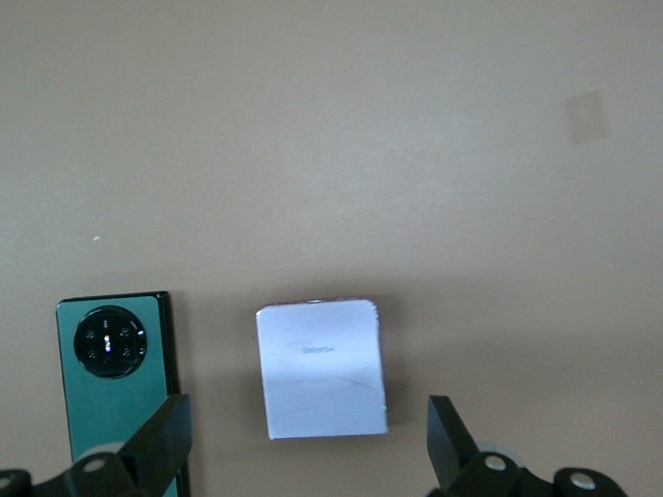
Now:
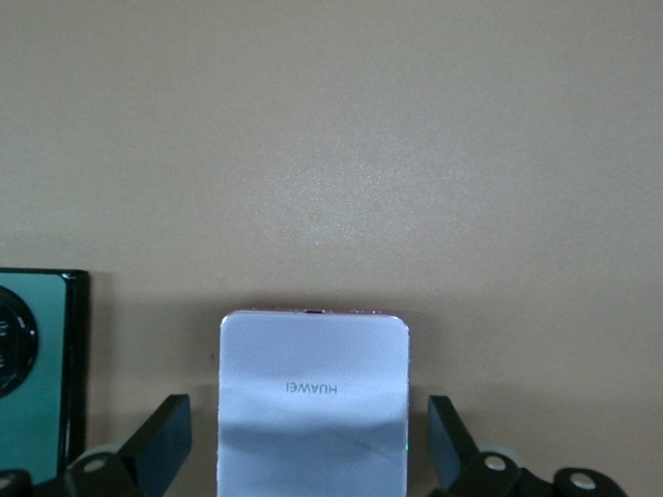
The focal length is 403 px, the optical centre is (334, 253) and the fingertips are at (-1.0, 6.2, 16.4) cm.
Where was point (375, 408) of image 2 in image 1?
[359, 358]
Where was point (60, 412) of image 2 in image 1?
[165, 380]
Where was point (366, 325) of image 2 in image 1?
[347, 307]
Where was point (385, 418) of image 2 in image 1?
[366, 364]
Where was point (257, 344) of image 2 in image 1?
[281, 325]
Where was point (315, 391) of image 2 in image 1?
[320, 351]
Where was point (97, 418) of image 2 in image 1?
[186, 383]
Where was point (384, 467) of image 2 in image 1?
[369, 393]
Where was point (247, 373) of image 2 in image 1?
[276, 345]
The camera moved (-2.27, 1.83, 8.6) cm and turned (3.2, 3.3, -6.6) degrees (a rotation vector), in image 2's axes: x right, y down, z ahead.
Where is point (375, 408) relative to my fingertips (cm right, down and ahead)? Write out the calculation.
Same point in image 1: (359, 358)
Lens distortion: small
Without the rotation = (359, 358) rotated by (-3.2, -3.3, 6.6) degrees = (322, 383)
Shift in x = 322 - 375 = -53 px
Pixels from centre = 322 - 334 = -12 px
Depth = (focal length × move right - pixels from centre × move ahead) / shift = (403 × (-2.27) - (-12) × 8.6) / (-53) = (-914.81 - (-103.2)) / (-53) = -811.61 / (-53) = 15.3 cm
Right of the camera = (x - centre x) × depth / focal length = (375 - 334) × 15.3 / 403 = 1.6 cm
Down from the camera = (y - centre y) × depth / focal length = (408 - 253) × 15.3 / 403 = 5.9 cm
From the fingertips = (right, down, depth) - fingertips = (1.6, 5.9, 15.3) - (-1.0, 6.2, 16.4) = (2.6, -0.3, -1.1) cm
Would the fingertips close on that exact spot? maybe
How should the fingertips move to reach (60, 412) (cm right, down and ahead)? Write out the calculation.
Same point in image 1: (165, 380)
Lens distortion: small
Without the rotation = (165, 380) rotated by (-3.2, -3.3, 6.6) degrees = (118, 386)
Shift in x = 118 - 60 = 58 px
Pixels from centre = 118 - 334 = -216 px
Depth = (focal length × move right - pixels from centre × move ahead) / shift = (403 × (-2.27) - (-216) × 8.6) / 58 = (-914.81 - (-1857.6)) / 58 = 942.79 / 58 = 16.3 cm
Right of the camera = (x - centre x) × depth / focal length = (60 - 334) × 16.3 / 403 = -11.1 cm
Down from the camera = (y - centre y) × depth / focal length = (412 - 253) × 16.3 / 403 = 6.4 cm
From the fingertips = (right, down, depth) - fingertips = (-11.1, 6.4, 16.3) - (-1.0, 6.2, 16.4) = (-10.1, 0.2, -0.1) cm
Would the fingertips close on that exact spot? no
